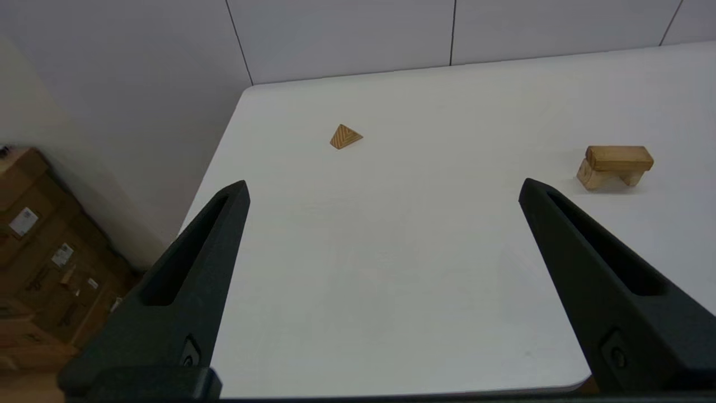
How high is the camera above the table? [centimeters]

32.0 centimetres

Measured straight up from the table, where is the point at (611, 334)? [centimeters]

23.9 centimetres

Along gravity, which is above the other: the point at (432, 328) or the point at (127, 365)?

the point at (127, 365)

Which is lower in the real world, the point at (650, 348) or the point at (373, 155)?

the point at (373, 155)

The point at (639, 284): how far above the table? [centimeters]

24.5 centimetres

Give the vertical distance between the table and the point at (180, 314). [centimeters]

25.7 centimetres

